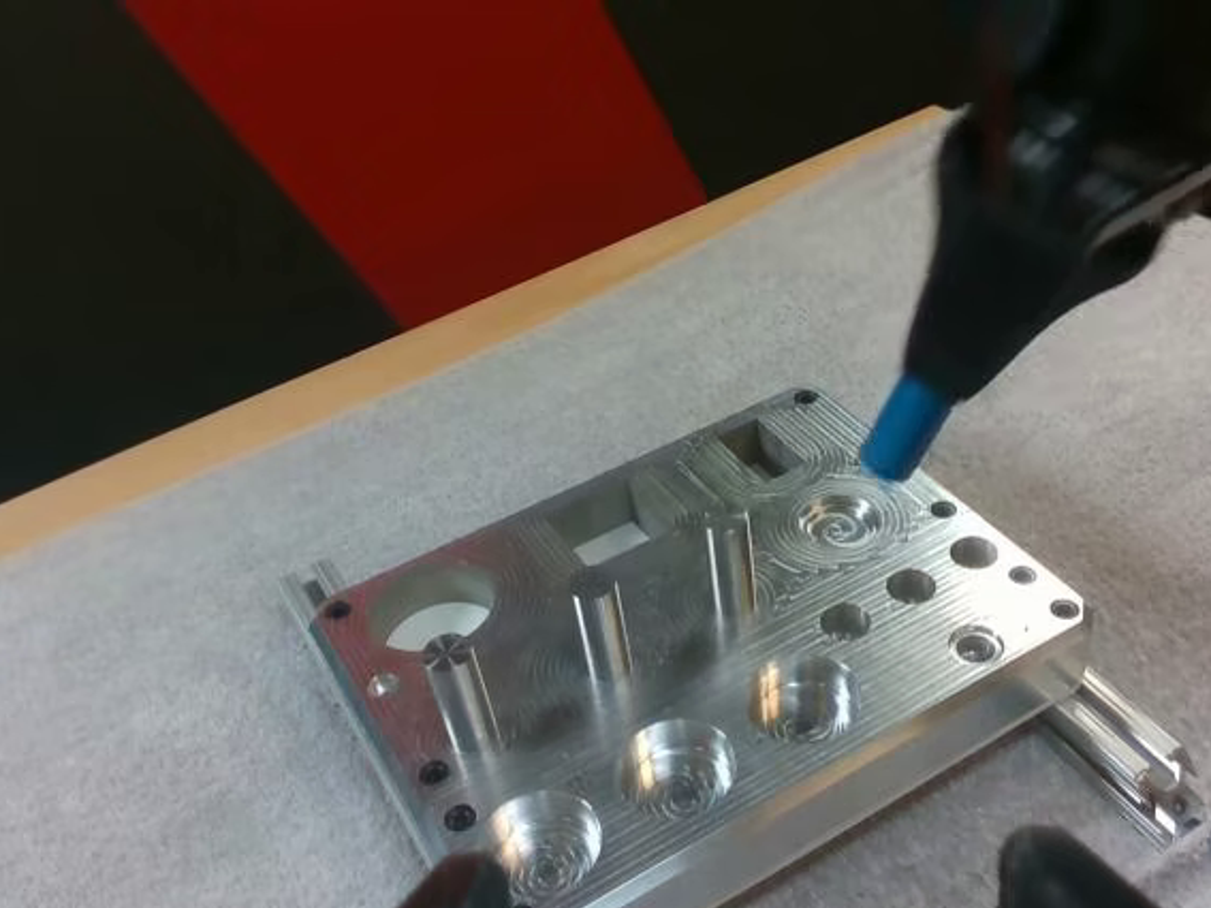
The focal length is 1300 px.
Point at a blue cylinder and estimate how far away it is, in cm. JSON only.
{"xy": [906, 426], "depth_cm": 32.4}
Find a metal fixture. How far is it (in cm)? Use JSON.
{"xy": [631, 644], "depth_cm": 48.0}
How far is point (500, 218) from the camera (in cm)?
111.1
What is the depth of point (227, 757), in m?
0.533
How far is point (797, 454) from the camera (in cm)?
55.4
